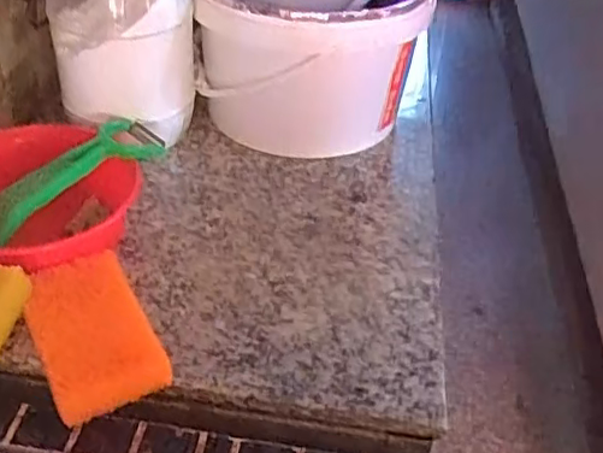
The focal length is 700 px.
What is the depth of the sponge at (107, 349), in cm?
48.9
